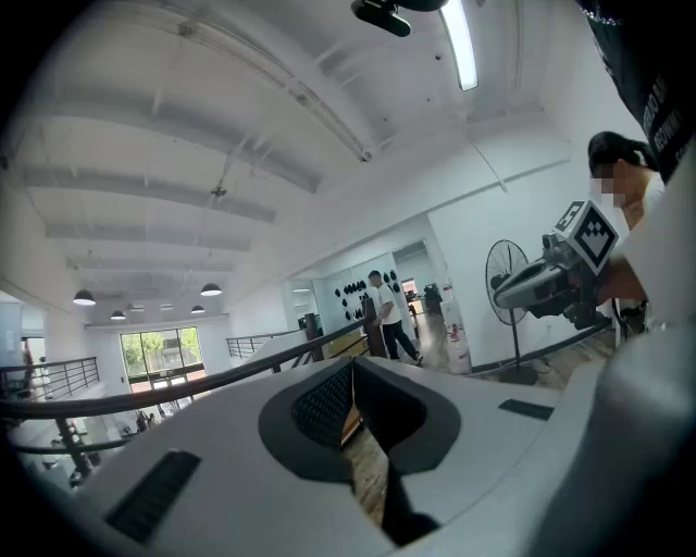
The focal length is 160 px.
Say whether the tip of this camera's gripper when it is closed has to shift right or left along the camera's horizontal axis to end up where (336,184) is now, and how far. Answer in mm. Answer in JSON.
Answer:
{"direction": "left", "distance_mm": 258}

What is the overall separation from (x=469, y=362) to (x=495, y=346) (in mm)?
398

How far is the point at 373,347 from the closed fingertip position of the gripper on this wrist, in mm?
2302

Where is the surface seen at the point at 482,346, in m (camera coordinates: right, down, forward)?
(1.613, 0.840, 1.604)

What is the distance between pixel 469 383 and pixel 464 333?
243.7cm

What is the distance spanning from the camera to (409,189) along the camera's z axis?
6.721 ft

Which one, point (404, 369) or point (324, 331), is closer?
point (404, 369)

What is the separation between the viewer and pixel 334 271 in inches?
206.69

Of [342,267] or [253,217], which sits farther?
[342,267]

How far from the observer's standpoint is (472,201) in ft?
5.408

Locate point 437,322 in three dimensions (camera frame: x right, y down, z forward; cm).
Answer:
(264.3, 135.2, 453.6)

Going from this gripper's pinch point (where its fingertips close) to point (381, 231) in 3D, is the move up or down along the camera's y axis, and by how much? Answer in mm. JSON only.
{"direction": "up", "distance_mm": 734}

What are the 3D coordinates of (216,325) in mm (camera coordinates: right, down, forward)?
(-5100, 1840, 5160)

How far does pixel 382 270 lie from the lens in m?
4.431

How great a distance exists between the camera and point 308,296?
513.9 cm

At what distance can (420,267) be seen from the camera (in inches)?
175.16

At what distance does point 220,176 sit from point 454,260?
384.1cm

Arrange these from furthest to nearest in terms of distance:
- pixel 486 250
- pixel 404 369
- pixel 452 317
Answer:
pixel 452 317, pixel 486 250, pixel 404 369

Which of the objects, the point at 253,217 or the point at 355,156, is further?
the point at 253,217

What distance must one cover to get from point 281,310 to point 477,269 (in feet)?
13.012

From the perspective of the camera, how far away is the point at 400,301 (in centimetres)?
411.4

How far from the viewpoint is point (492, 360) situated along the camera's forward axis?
1.519 m

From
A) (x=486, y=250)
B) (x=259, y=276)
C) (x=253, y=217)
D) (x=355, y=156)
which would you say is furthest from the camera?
(x=259, y=276)

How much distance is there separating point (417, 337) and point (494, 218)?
10.807ft

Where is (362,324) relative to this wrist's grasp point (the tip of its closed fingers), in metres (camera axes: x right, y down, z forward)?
(0.163, 0.587, 2.078)

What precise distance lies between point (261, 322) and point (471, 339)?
4.870 m

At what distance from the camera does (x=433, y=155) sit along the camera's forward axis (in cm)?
183.8
